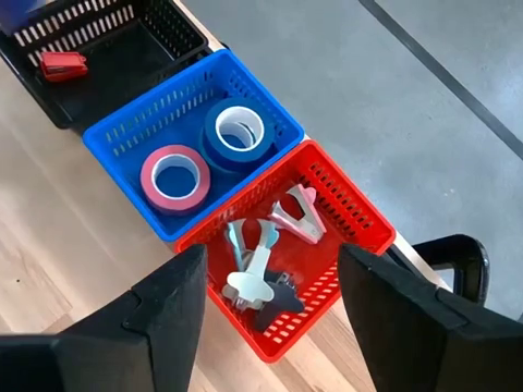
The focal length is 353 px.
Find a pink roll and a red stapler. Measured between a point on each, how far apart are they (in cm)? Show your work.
Pink roll: at (174, 177), depth ≈ 33.0 cm
Red stapler: at (65, 66), depth ≈ 32.7 cm
Gap across the image ≈ 14.6 cm
Depth gap = 33.0 - 32.7 = 0.3 cm
Distance = sqrt(gap across the image^2 + depth gap^2) = sqrt(14.6^2 + 0.3^2) = 14.6 cm
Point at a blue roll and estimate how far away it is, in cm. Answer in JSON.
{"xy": [238, 134], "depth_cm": 33.6}
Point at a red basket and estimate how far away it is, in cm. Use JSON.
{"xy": [324, 202], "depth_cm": 33.4}
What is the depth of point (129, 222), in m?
0.316
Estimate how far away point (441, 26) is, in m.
1.638
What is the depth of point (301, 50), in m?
1.444
